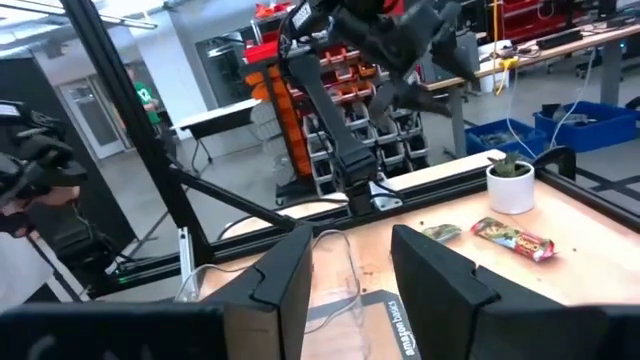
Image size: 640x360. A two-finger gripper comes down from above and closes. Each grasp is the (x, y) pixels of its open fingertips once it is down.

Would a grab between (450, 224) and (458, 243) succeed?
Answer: Yes

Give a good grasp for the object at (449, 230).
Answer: [[427, 240], [467, 230]]

